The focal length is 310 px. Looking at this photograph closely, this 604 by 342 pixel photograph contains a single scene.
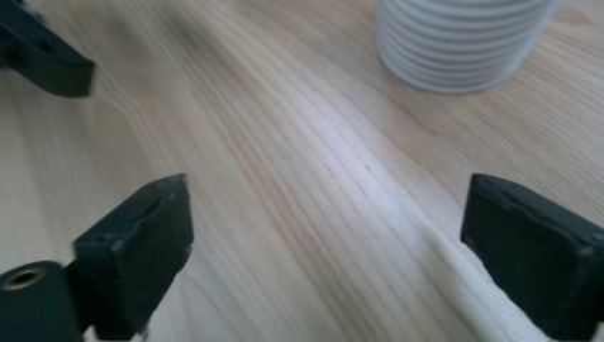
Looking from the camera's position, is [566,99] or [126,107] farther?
[126,107]

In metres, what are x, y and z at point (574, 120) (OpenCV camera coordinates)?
(0.116, -0.021, 0.130)

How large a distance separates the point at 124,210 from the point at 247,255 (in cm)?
7.3

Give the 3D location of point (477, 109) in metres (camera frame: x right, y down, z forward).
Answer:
(0.081, -0.028, 0.141)

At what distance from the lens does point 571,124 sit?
0.426ft

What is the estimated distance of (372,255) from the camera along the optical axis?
12.5 cm

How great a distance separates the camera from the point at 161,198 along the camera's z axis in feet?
0.246

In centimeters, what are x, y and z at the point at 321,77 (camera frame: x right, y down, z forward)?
(1.1, -5.0, 16.5)

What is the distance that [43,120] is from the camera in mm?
195

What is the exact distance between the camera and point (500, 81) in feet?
0.472

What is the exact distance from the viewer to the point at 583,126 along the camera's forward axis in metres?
0.129

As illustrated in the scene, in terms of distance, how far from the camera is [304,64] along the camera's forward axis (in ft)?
0.561

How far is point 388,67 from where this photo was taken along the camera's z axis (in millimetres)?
157

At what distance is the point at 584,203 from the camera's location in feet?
0.385

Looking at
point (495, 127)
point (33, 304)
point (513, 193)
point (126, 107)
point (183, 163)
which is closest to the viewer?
point (33, 304)

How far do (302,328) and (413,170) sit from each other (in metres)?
0.080

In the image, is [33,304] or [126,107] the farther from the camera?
[126,107]

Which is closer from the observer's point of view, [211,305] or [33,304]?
[33,304]

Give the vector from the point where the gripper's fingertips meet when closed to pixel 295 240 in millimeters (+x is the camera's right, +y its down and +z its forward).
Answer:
(-11, 23, 21)

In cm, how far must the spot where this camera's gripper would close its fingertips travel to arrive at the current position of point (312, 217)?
2.8

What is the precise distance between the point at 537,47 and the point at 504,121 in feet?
0.150

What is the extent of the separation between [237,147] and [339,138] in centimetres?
5.2

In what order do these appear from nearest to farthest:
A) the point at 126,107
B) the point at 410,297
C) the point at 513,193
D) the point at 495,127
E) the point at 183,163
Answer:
1. the point at 513,193
2. the point at 410,297
3. the point at 495,127
4. the point at 183,163
5. the point at 126,107

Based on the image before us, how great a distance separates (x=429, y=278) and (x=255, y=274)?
69 millimetres

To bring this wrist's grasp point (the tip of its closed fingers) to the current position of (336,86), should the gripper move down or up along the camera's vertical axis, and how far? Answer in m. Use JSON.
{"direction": "up", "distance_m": 0.050}

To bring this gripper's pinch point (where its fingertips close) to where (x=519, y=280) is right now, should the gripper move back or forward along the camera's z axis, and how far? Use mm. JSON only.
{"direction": "back", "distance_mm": 41}

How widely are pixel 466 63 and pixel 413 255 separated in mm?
82
